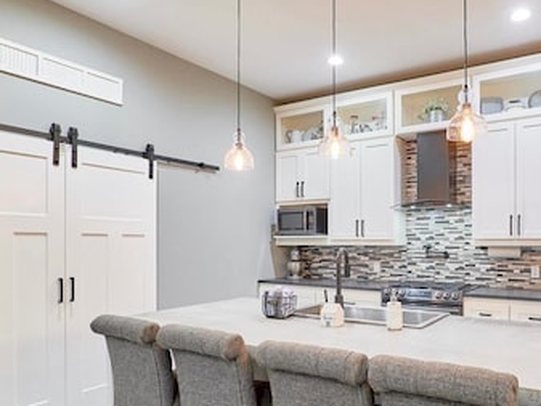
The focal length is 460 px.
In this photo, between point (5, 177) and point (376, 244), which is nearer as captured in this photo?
point (5, 177)

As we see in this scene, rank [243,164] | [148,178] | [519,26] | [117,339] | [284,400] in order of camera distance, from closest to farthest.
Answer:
[284,400] → [117,339] → [243,164] → [519,26] → [148,178]

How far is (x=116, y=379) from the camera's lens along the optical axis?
241cm

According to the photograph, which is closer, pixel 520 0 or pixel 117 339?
pixel 117 339

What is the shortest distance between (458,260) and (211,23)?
9.79 ft

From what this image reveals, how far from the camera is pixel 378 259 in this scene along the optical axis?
4.83 meters

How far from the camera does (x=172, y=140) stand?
13.9 ft

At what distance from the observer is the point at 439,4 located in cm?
319

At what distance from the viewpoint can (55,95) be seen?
352 cm

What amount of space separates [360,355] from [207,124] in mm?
3445

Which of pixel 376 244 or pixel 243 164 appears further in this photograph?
pixel 376 244

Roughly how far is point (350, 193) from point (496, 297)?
1820 millimetres

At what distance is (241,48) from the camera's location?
414cm

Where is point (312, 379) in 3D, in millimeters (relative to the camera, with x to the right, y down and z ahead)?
(152, 630, 1591)

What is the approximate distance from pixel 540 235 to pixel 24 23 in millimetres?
4026

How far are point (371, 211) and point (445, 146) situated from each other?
94 cm

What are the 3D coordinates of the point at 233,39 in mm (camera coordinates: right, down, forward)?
(-269, -1311, 3964)

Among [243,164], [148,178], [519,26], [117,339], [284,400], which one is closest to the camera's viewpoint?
[284,400]

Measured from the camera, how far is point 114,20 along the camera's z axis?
12.3 feet

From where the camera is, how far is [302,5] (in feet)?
11.0

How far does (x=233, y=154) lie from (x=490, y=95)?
263cm

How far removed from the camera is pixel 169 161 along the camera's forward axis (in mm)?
4172

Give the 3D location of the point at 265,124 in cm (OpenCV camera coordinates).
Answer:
(-2, -85, 528)
